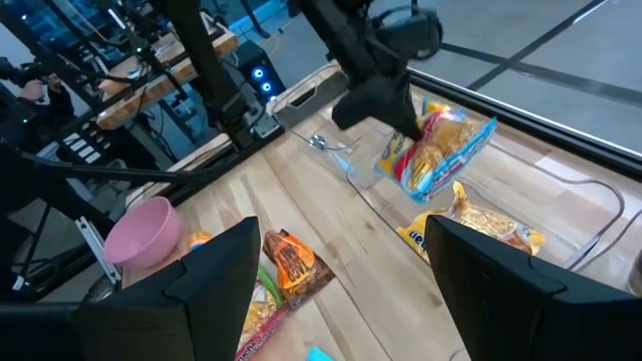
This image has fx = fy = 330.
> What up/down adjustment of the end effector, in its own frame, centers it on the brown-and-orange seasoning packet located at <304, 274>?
Go 243 mm down.
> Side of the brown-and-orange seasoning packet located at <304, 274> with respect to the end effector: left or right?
That's left.
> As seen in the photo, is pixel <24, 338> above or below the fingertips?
In the photo, pixel <24, 338> is below the fingertips.
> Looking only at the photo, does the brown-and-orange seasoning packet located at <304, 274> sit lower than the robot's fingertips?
Yes.
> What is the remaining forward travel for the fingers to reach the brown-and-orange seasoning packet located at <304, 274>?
303 mm more.
